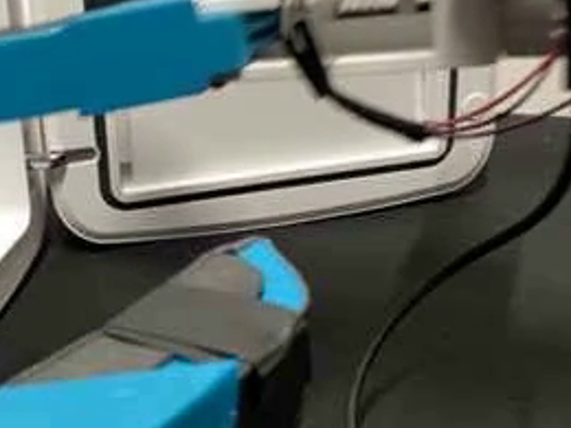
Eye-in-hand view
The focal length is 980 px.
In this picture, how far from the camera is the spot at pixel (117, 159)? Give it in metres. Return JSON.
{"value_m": 0.513}
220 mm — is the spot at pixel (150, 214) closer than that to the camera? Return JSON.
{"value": false}
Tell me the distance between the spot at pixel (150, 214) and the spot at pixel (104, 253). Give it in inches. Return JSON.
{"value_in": 1.3}
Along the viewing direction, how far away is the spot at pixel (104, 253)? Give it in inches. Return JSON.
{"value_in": 20.9}
